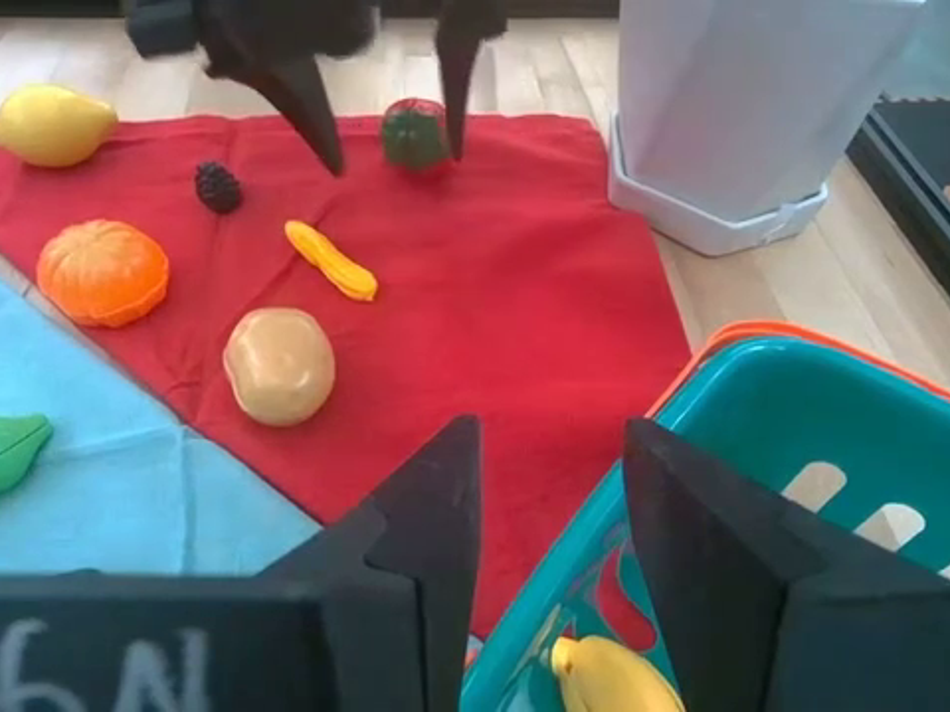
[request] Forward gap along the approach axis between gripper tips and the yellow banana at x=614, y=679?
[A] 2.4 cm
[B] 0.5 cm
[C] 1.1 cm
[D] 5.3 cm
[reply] D
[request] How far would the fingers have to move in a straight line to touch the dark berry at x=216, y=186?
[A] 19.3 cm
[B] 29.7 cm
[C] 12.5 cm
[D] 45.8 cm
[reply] B
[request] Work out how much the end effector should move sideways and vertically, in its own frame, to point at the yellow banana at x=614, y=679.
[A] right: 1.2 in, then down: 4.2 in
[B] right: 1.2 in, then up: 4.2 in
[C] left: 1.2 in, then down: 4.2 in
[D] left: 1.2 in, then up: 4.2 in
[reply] A
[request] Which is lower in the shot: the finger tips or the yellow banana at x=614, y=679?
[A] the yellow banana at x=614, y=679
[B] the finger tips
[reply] A
